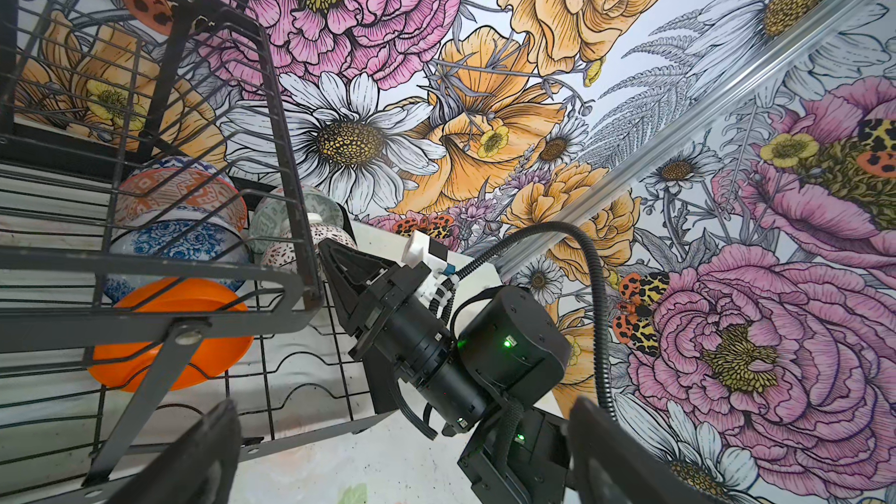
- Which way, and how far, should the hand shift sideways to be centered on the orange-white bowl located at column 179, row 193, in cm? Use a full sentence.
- The lateral offset of the orange-white bowl located at column 179, row 193 from the gripper fingertips is 20.6 cm to the left.
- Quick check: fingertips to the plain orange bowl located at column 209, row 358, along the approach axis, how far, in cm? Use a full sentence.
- Along where the gripper points, the separation between its tips and the plain orange bowl located at column 209, row 358 is 16.5 cm.
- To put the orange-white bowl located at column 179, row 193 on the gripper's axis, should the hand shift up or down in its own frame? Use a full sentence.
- In gripper coordinates, the vertical direction toward the orange-white bowl located at column 179, row 193 is down.
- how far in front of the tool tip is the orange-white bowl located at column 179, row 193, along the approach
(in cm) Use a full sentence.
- Depth-wise, along the approach, the orange-white bowl located at column 179, row 193 lies in front of the fingers by 22.2 cm.
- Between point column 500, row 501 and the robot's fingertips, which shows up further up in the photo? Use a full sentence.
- The robot's fingertips are further up in the photo.
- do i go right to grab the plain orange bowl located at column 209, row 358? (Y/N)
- N
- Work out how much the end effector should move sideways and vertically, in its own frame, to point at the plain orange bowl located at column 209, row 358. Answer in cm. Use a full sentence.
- To center the plain orange bowl located at column 209, row 358 on the tool axis, the gripper moves 18.3 cm to the left and 15.1 cm down.
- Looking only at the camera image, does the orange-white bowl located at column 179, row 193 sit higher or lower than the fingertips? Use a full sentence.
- The orange-white bowl located at column 179, row 193 is higher in the camera image.
